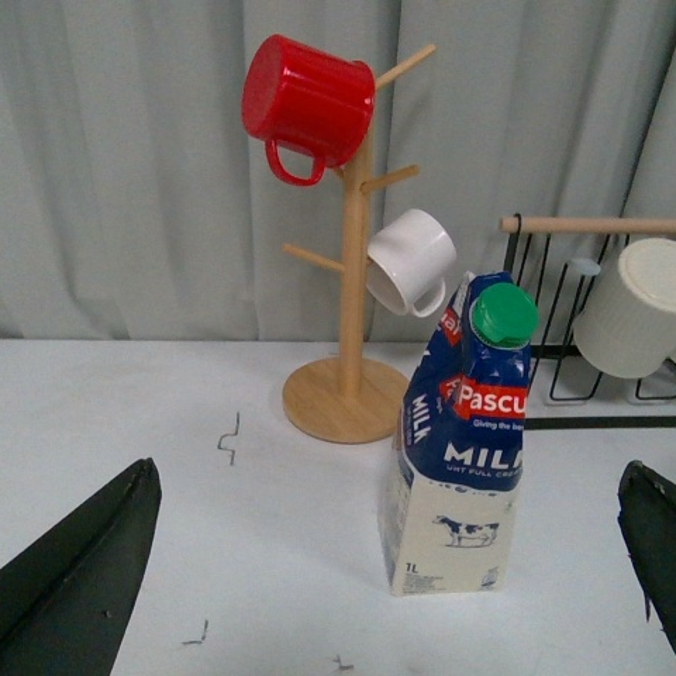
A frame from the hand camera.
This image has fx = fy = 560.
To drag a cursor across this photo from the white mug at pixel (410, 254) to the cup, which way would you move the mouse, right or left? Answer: Right.
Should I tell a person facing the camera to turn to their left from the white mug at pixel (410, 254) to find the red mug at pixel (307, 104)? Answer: No.
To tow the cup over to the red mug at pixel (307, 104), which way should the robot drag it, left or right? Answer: Left.
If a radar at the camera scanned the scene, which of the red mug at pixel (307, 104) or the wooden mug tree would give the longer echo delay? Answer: The wooden mug tree.
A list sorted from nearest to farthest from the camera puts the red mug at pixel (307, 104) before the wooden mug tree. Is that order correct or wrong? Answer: Correct.
